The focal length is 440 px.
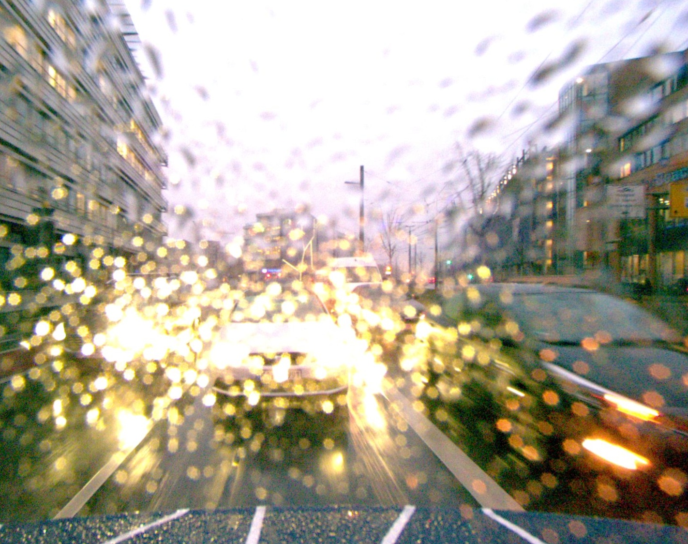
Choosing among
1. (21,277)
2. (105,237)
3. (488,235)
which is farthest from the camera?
(105,237)

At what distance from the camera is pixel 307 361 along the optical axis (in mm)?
5471

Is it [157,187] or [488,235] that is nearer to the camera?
[488,235]

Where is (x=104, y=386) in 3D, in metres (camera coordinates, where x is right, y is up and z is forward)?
(-3.86, -1.84, 6.44)

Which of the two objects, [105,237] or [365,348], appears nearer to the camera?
[365,348]

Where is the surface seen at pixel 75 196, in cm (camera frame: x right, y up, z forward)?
(-1707, 480, 2550)

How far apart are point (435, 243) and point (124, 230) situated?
39.7 m

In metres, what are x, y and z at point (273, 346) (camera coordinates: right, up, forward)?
(-0.89, -0.92, 5.30)

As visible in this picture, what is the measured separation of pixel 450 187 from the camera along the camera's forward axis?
45.3ft

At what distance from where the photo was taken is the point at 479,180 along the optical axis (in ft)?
45.8

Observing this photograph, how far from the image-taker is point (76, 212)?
25.5 m

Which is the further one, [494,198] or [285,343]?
[494,198]

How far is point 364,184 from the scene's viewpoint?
32.4m

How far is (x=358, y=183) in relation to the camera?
32.6 meters

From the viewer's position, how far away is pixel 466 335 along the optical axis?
548cm

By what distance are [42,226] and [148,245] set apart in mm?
17880

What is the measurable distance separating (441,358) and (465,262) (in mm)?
44540

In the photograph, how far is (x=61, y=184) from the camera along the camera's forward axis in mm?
22957

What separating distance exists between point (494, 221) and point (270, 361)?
985 cm

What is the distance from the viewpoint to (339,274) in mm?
19593

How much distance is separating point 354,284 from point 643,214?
73.9 feet

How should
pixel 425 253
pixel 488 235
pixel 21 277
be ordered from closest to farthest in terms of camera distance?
pixel 488 235 < pixel 21 277 < pixel 425 253

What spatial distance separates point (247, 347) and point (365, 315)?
6.22 meters
